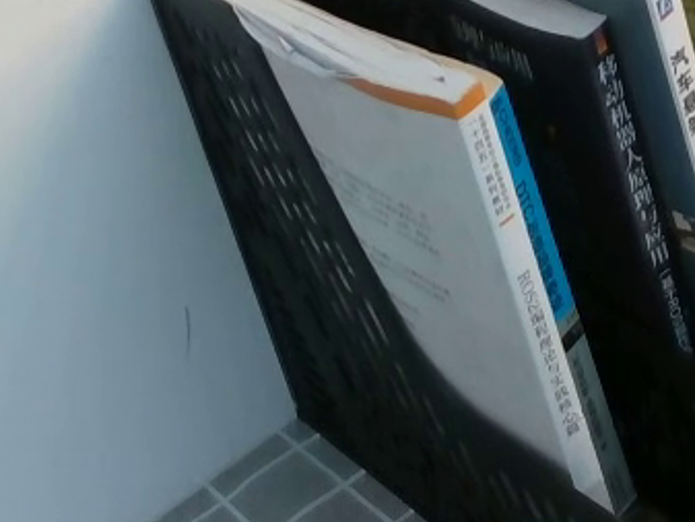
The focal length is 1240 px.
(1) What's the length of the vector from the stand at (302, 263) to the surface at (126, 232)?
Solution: 86 mm
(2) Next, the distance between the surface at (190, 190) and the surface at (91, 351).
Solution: 90 mm
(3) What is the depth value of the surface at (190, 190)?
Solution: 596 mm
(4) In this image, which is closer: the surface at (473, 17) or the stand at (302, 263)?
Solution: The surface at (473, 17)
